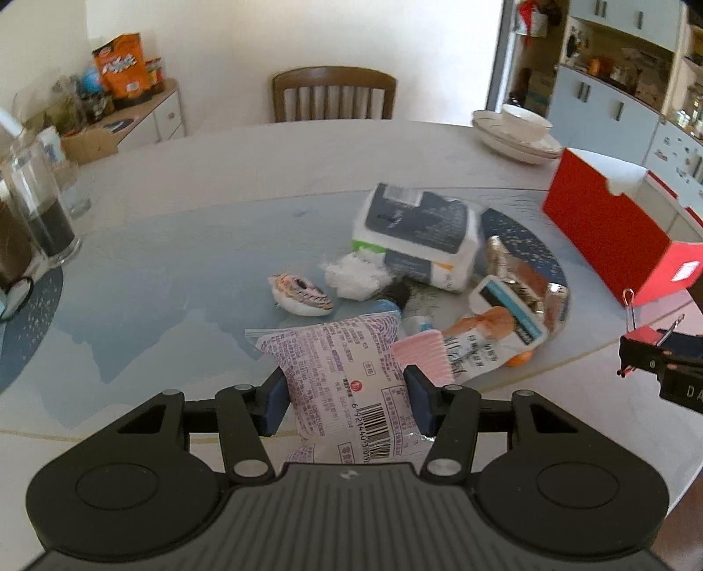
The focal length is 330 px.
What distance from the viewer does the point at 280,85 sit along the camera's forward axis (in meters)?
0.97

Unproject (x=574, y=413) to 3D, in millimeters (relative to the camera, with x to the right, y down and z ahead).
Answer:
(201, 106, 230)

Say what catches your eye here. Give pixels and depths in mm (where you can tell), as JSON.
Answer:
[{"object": "pale purple snack packet", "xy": [347, 374], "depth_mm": 137}, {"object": "glass jug", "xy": [40, 211]}, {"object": "crumpled tissue", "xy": [356, 277], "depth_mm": 282}]

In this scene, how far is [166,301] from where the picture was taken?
0.29 m

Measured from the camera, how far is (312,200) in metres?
0.42

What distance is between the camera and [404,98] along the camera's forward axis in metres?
1.19

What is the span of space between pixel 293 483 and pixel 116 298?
337 mm

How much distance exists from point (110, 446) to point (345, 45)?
131.3 cm

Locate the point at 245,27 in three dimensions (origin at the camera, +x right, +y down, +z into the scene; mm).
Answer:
(-352, -910, 808)

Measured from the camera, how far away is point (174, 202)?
0.41m

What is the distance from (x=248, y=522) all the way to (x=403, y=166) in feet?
1.73

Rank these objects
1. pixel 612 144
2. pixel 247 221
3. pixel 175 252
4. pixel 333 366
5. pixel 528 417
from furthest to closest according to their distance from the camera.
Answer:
pixel 612 144
pixel 247 221
pixel 175 252
pixel 333 366
pixel 528 417

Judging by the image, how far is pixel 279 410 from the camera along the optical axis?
117 mm

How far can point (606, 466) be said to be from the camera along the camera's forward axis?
0.05m

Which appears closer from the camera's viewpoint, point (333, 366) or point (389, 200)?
point (333, 366)

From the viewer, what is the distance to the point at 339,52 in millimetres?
978

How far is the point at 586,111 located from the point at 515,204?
200.2cm

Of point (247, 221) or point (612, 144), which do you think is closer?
point (247, 221)
